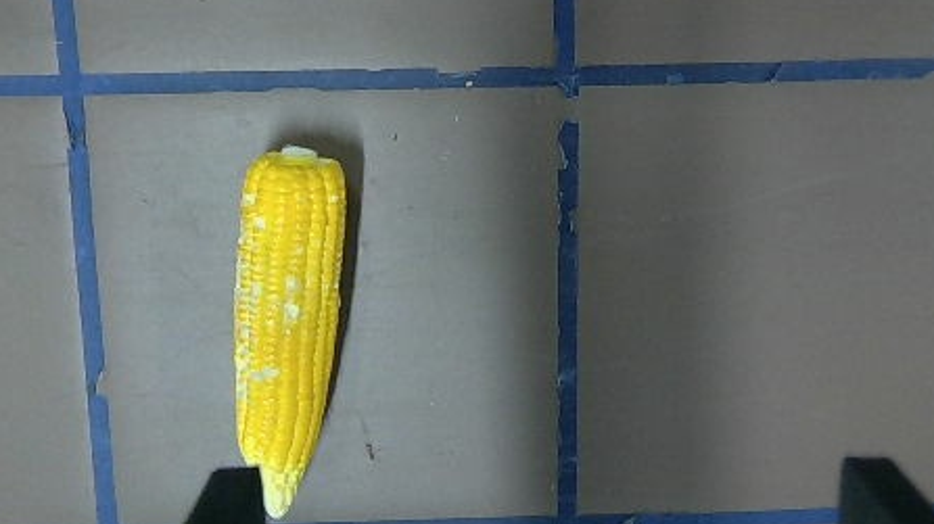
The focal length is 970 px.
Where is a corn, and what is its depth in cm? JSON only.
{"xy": [293, 199], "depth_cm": 43.1}
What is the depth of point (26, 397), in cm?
49.3
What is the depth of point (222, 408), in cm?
49.7
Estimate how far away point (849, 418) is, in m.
0.507
